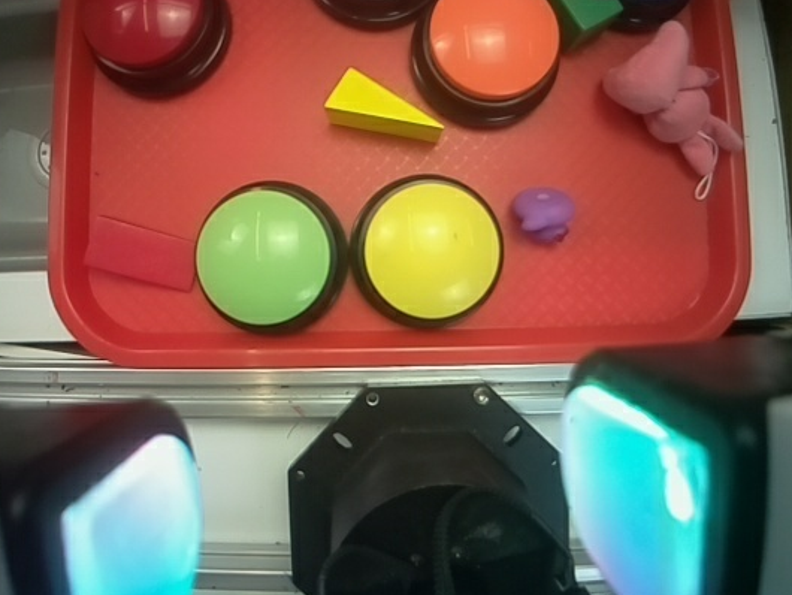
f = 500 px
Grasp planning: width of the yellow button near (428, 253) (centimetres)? 8.2 cm
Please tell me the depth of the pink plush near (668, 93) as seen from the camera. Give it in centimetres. 25.9 cm
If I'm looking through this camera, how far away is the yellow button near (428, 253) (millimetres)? 257 mm
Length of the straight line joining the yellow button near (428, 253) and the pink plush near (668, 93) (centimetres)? 15.7 cm
